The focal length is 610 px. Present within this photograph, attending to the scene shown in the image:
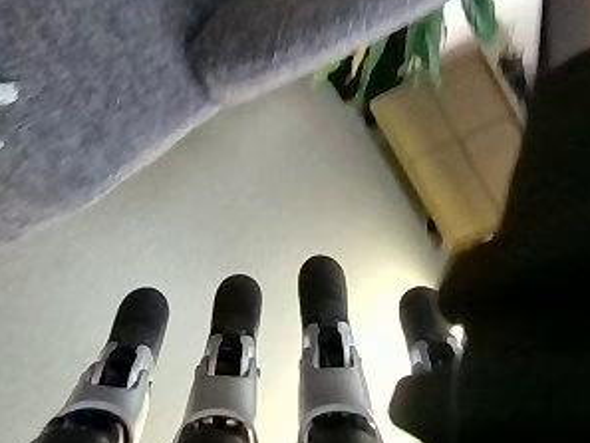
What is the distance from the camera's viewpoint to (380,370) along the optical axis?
1500mm

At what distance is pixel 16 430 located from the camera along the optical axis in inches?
30.41

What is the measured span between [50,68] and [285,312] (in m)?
0.895

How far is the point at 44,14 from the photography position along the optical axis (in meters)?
0.452

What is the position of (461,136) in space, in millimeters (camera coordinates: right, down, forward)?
(491, -255, 1802)

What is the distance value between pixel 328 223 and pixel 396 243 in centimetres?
34.1

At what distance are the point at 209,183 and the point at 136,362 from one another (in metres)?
1.099

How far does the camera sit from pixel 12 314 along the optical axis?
0.804 metres

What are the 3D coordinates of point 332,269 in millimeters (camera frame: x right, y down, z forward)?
(9, 12, 159)

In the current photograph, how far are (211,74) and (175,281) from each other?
0.557 meters

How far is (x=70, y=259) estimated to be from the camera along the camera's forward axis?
0.900m

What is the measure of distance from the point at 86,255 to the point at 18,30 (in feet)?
1.762

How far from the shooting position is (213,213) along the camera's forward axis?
1.197 meters

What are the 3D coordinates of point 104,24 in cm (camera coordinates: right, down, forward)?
(-16.2, -16.7, 49.7)

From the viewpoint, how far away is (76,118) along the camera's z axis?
46.0cm

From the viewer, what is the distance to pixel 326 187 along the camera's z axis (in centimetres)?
159.3

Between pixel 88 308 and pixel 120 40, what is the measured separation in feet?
1.656

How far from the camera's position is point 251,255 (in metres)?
1.251
